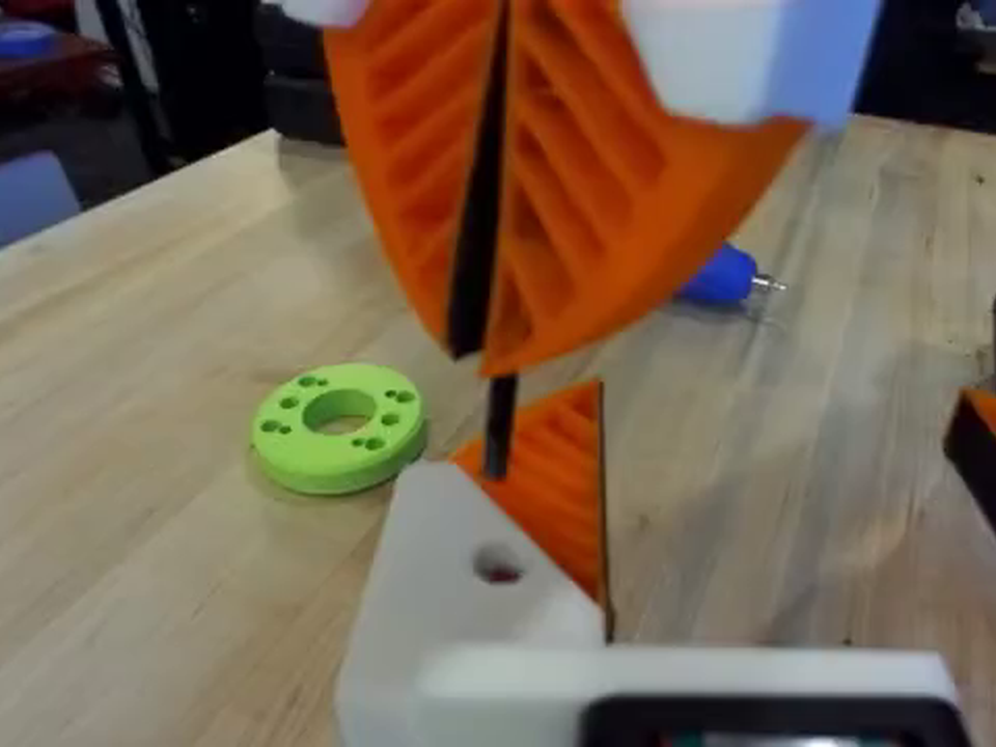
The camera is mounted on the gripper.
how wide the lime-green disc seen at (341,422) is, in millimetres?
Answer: 86
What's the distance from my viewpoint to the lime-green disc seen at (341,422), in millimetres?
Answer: 422
